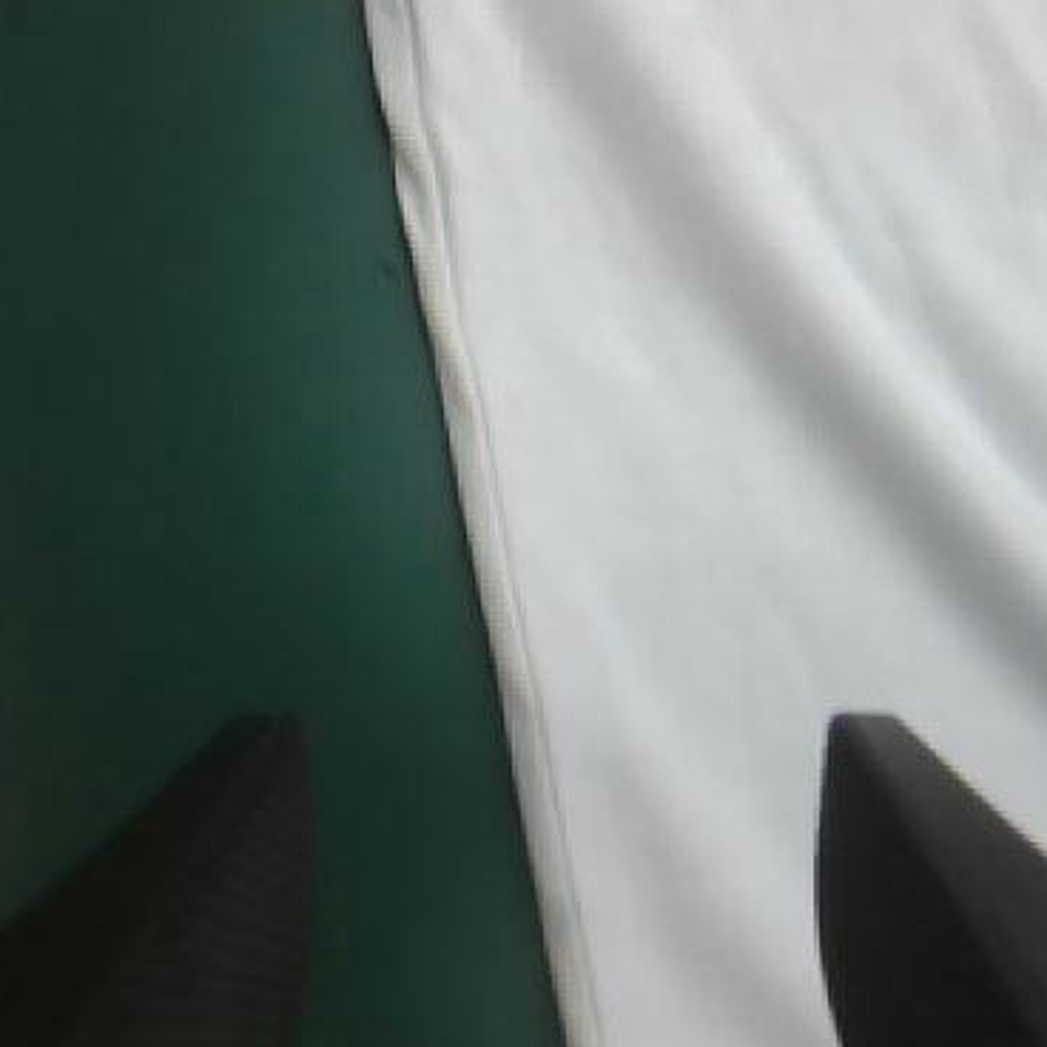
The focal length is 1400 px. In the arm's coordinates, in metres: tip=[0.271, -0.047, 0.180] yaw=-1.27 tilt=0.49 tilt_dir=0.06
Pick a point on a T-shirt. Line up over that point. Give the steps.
T-shirt: pixel (945, 260)
Spot straight below the gripper: (491, 719)
Error right in the picture ≈ 0.077 m
Error up in the picture ≈ 0.073 m
Picture right, in the arm's axes = (cos(yaw), sin(yaw)) = (cos(-1.27), sin(-1.27)) = (0.296, -0.955)
Picture up, in the arm's axes = (-sin(yaw), cos(yaw)) = (0.955, 0.296)
Move = error right × picture right + error up × picture up = 0.077 × (0.296, -0.955) + 0.073 × (0.955, 0.296) = (0.093, -0.052) m
Target = tip + move = (0.271, -0.047) + (0.093, -0.052) = (0.364, -0.099) m
Length of the move = √(0.093² + (-0.052)²) = 0.107 m
Already lined up (within 0.02 m)? 0.107 ≥ 0.02, so no
